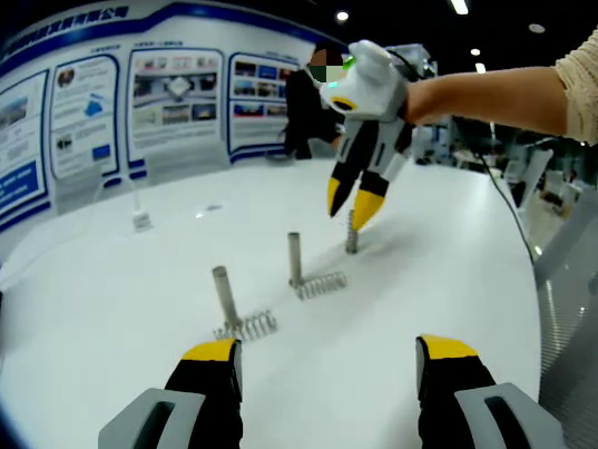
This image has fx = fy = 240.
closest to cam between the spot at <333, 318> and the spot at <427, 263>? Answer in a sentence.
The spot at <333, 318> is closer.

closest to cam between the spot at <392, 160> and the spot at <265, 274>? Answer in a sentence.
The spot at <392, 160> is closer.

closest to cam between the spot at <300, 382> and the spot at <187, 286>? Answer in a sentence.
The spot at <300, 382> is closer.

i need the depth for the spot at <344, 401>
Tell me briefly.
Roughly 117 mm.

